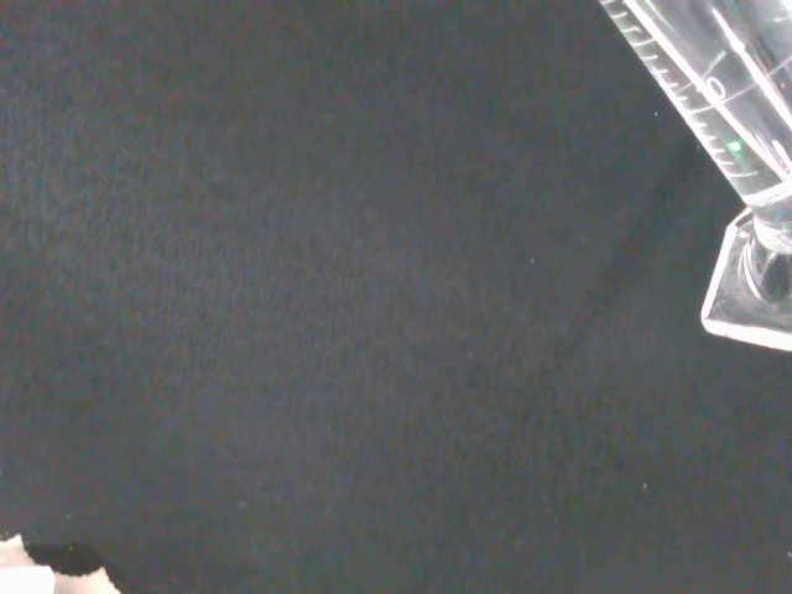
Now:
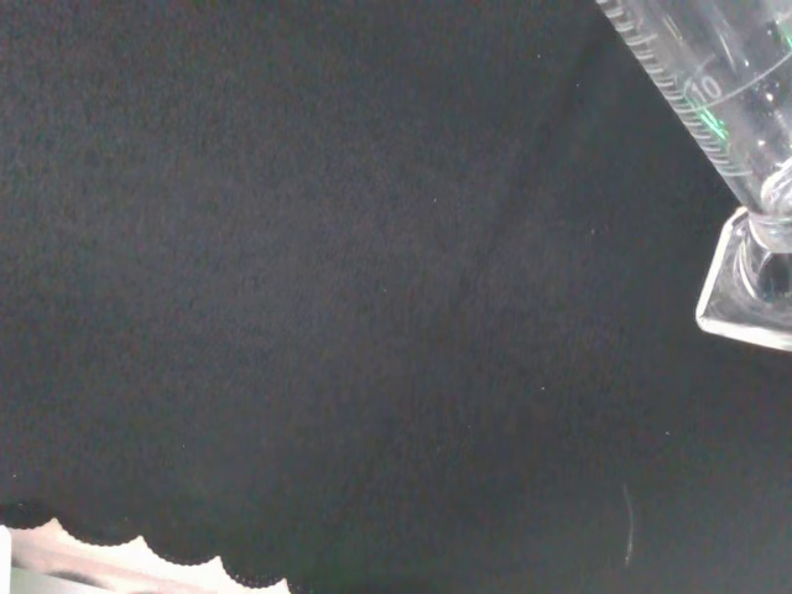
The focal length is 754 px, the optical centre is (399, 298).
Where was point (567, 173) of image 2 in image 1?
[681, 242]
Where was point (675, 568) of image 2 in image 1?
out of view
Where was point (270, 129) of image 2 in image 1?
[364, 174]
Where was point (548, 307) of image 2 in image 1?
[653, 390]
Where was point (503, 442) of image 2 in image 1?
[592, 541]
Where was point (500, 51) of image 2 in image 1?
[613, 107]
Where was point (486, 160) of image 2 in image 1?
[591, 221]
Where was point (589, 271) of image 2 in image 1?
[702, 354]
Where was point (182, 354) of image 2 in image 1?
[253, 404]
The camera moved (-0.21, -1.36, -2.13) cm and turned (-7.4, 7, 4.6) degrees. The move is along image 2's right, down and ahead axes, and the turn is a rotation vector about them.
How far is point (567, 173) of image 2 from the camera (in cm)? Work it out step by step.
Match in image 1: (681, 242)
Lens distortion: small
With the camera's turn undone = (681, 242) rotated by (7.4, -7, -4.6) degrees = (575, 128)
Shift in y = 128 − 173 = -45 px
Pixels from centre = 128 − 298 = -170 px
Depth = (focal length × move down − pixels from centre × move ahead) / shift = (754 × (-1.36) − (-170) × (-2.13)) / (-45) = (-1025.44 − 362.1) / (-45) = -1387.54 / (-45) = 30.8 cm
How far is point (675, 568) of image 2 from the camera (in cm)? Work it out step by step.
Match in image 1: out of view, so can't triangulate
Estimated depth ≈ 40.9 cm
